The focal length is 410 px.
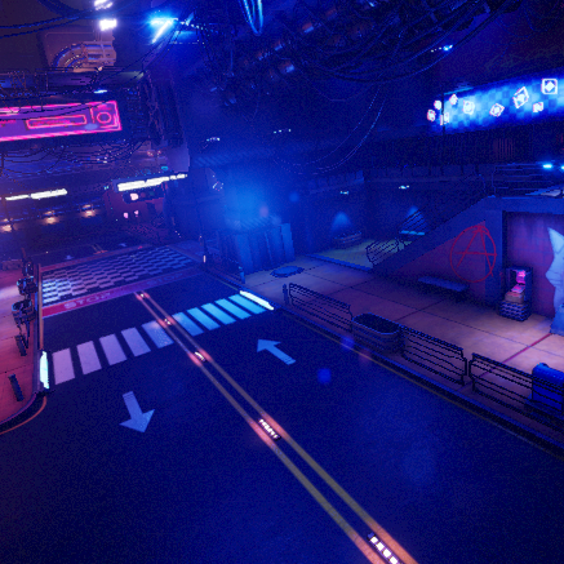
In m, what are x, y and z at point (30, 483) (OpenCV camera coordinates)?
(-6.90, 5.54, 11.98)

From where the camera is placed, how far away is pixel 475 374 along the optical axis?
12795 millimetres

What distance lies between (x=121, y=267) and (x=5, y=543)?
2862 centimetres

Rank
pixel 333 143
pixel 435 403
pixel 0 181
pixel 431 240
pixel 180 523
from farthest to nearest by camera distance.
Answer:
pixel 0 181 → pixel 333 143 → pixel 431 240 → pixel 435 403 → pixel 180 523

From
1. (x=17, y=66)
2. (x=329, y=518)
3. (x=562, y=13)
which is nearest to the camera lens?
(x=329, y=518)

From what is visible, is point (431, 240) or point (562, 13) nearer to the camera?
point (431, 240)

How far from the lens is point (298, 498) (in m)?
9.75

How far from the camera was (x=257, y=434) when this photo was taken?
12.2 metres

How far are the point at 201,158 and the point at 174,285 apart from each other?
29.4 ft

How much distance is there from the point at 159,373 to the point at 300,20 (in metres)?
14.3

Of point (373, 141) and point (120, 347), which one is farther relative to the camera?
point (373, 141)

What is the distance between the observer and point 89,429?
551 inches

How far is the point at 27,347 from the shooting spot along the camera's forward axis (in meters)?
21.4

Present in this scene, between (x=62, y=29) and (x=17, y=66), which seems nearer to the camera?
(x=62, y=29)

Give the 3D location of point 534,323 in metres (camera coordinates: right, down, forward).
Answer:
(9.70, 1.58, 15.26)

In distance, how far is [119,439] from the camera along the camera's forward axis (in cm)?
1319

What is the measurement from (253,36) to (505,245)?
12877 millimetres

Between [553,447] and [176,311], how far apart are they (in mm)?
18842

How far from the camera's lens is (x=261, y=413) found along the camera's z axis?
43.2 ft

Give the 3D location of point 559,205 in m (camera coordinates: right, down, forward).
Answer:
(9.67, -2.65, 13.74)

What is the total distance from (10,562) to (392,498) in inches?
336

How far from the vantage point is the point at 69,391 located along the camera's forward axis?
16.7 m

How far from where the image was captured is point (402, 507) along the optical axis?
8995mm
